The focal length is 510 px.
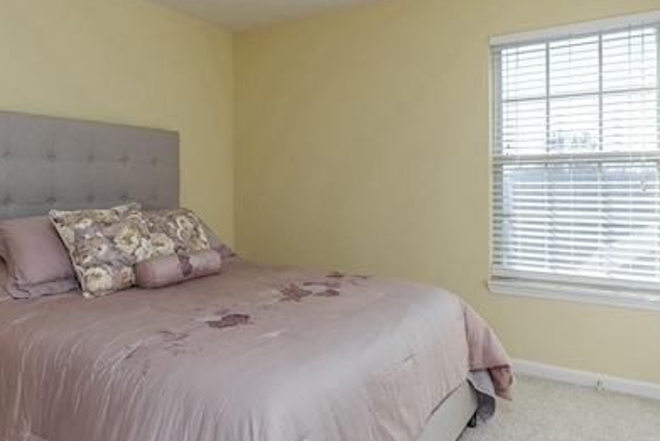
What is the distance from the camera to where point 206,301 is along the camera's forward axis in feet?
6.83

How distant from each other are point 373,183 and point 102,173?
1.79m

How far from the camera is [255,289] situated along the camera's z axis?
2288 mm

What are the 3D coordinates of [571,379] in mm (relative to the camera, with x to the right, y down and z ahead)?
(1373, 901, 3054)

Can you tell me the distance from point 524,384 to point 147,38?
3.25 meters

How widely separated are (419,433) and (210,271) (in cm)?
126

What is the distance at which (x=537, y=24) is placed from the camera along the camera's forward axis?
2962 millimetres

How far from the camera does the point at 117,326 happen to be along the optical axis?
1.69 metres

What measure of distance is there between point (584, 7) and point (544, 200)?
1096 millimetres

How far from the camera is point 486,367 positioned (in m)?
2.41

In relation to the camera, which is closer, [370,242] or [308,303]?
[308,303]

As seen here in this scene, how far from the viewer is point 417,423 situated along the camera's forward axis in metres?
1.79

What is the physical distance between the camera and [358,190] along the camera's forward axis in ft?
11.9

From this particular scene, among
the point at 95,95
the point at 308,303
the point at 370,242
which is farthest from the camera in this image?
the point at 370,242

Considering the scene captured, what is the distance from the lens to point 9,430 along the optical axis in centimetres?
162

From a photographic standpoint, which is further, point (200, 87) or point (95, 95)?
point (200, 87)

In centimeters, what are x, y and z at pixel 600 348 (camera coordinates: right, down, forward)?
(150, 71, 298)

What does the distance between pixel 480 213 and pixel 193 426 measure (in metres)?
2.41

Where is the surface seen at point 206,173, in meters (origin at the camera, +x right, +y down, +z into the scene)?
(-0.98, -0.38, 3.94)

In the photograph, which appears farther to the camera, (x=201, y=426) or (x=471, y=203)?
(x=471, y=203)

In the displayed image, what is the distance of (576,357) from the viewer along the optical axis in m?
3.05

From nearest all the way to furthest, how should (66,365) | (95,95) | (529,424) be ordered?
(66,365) → (529,424) → (95,95)

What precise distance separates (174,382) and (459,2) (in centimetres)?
284
